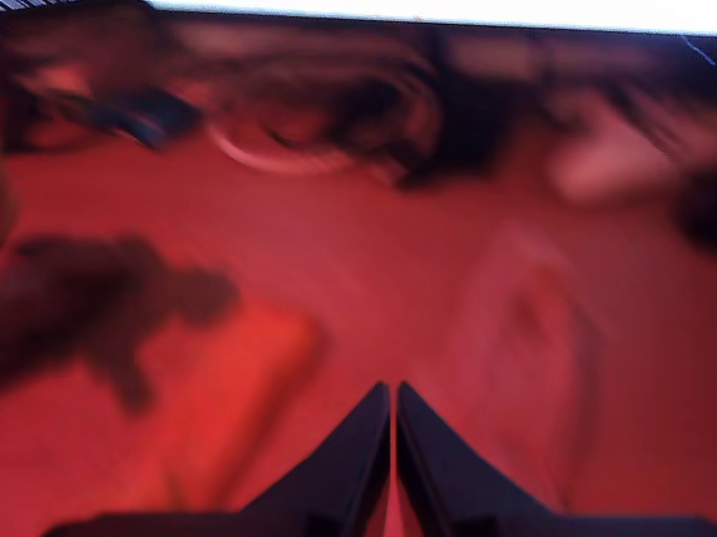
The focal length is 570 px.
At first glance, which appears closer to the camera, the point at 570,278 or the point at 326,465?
the point at 326,465

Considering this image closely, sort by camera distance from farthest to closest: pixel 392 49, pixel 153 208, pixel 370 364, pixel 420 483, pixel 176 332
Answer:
pixel 392 49, pixel 153 208, pixel 176 332, pixel 370 364, pixel 420 483

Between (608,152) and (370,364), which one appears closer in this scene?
(370,364)

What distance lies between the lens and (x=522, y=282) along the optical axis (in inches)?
15.71

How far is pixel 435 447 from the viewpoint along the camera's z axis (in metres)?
0.096

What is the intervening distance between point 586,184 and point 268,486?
32.0 centimetres

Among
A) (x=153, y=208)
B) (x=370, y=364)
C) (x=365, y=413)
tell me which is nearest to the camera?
(x=365, y=413)

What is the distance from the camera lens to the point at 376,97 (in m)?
0.601

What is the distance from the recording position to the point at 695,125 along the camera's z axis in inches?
17.57

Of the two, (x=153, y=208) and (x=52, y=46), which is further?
(x=52, y=46)

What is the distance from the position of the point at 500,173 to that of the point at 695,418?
26.1 cm

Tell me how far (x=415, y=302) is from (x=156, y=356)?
181mm

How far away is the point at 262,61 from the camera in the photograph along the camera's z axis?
665 mm

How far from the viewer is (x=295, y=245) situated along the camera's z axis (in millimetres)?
460

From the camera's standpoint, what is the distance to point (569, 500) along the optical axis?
0.282 meters

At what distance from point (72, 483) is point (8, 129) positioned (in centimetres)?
45.8

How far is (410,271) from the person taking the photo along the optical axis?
42.1 centimetres

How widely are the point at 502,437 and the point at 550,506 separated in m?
0.044

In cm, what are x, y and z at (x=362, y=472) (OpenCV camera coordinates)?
(0.1, 3.2, 8.8)

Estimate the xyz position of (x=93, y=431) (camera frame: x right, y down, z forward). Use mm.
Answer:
(-161, 99, 352)

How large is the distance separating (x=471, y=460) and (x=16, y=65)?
0.709m

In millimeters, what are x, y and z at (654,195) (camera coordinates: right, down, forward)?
(238, -58, 449)

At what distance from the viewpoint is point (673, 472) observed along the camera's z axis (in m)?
0.285
